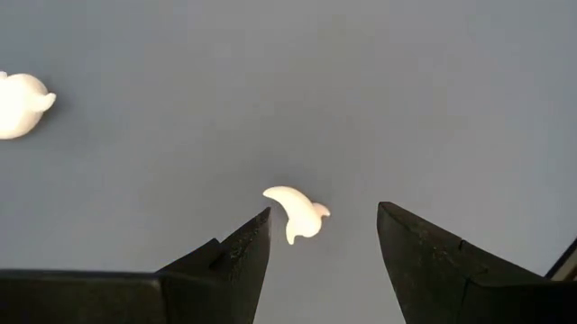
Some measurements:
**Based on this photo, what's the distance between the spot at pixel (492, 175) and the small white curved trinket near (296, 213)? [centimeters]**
I'd say 12.3 centimeters.

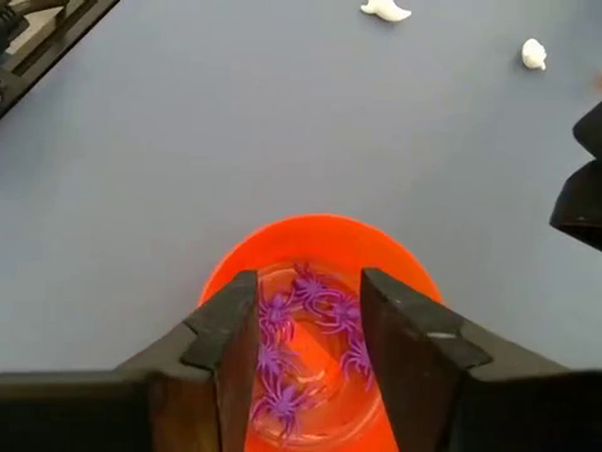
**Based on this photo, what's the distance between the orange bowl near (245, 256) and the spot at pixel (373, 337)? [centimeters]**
I'd say 10.0 centimeters.

